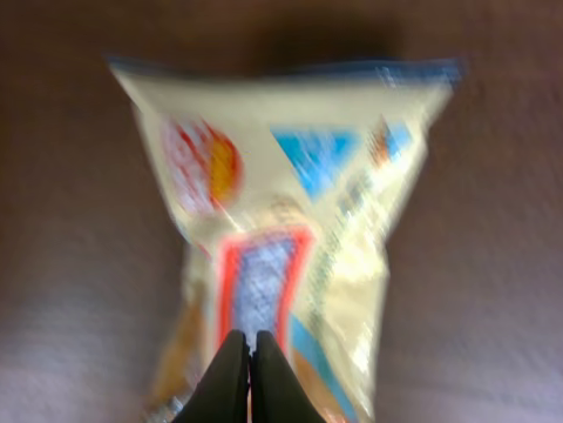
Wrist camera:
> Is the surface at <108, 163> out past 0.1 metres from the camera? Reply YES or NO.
YES
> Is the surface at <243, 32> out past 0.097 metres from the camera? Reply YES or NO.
YES
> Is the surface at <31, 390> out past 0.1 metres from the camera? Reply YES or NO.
YES
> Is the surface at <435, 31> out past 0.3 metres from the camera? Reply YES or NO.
NO
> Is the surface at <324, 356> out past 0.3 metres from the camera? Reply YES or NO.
NO
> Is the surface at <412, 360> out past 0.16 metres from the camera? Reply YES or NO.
YES
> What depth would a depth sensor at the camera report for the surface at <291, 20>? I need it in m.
approximately 0.196 metres
